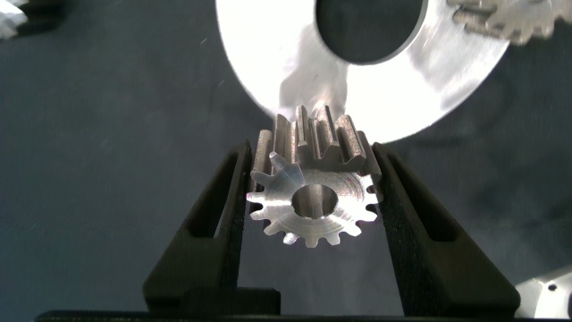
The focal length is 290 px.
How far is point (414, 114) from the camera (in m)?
0.156
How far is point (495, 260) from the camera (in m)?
0.227
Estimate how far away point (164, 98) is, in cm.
16.1
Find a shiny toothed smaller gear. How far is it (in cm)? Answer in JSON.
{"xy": [328, 196], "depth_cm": 10.7}
